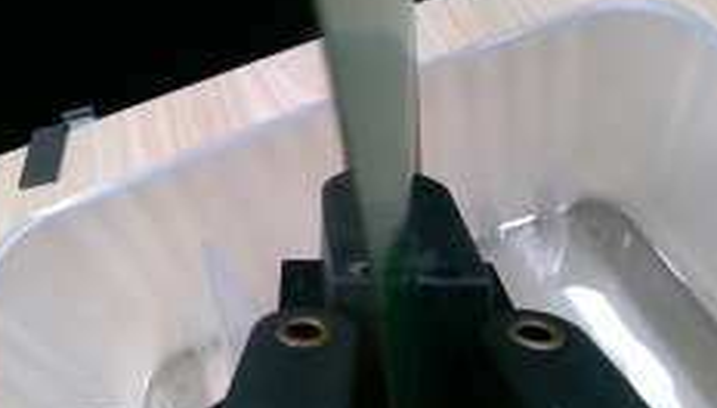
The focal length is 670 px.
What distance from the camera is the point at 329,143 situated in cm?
22.3

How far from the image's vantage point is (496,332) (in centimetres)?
7.4

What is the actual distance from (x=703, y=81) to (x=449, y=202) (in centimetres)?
15.6

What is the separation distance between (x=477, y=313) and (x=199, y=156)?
0.493 feet

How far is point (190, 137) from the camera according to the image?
1.167ft

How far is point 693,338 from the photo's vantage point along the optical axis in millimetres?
245

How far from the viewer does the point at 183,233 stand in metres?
0.23

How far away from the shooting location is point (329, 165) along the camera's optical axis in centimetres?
22.9

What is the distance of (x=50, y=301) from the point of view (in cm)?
21.5

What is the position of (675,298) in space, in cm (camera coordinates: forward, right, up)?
(25.5, 11.5, -3.4)

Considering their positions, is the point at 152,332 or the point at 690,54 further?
the point at 152,332

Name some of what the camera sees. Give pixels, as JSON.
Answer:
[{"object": "clear bin", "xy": [122, 313]}]

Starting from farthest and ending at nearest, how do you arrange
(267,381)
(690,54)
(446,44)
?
(446,44), (690,54), (267,381)

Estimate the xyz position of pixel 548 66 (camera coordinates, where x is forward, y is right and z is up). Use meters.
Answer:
(0.230, 0.064, 0.047)

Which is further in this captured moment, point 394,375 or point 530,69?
point 530,69

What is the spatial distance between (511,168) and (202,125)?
17.8 centimetres

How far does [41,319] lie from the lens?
211 millimetres

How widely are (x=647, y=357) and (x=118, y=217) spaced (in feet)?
0.62
